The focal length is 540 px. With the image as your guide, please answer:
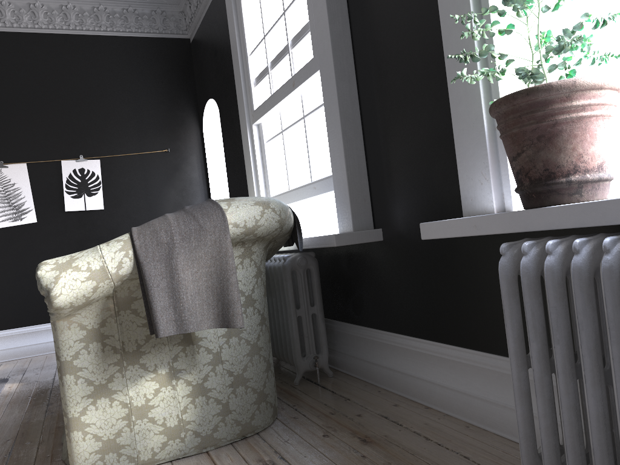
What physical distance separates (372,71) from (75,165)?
4309 millimetres

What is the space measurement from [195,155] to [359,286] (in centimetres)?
393

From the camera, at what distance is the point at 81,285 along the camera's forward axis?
2.05 m

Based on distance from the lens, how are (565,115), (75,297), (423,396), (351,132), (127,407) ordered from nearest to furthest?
1. (565,115)
2. (75,297)
3. (127,407)
4. (423,396)
5. (351,132)

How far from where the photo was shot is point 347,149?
2.99 metres

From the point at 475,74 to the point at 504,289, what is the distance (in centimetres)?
84

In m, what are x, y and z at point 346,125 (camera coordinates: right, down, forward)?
(0.20, -0.66, 3.00)

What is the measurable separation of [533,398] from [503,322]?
31 cm

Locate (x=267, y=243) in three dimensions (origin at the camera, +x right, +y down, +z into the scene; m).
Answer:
(-0.22, 0.00, 2.77)

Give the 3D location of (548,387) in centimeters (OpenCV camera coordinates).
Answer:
(68, 41, 154)

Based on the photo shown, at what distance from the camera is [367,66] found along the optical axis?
2.92 meters

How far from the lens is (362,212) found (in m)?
3.02

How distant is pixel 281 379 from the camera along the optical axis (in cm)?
355

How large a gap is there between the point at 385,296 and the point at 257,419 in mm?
977

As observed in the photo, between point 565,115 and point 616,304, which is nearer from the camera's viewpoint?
point 616,304

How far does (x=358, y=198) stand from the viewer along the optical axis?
301 cm

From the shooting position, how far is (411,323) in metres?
2.81

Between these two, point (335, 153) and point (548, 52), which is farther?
point (335, 153)

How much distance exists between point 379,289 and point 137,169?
4.18 metres

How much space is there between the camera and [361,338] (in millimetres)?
3291

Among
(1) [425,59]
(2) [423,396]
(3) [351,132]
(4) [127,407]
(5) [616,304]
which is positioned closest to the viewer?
(5) [616,304]

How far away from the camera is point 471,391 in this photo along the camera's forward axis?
2.38 m
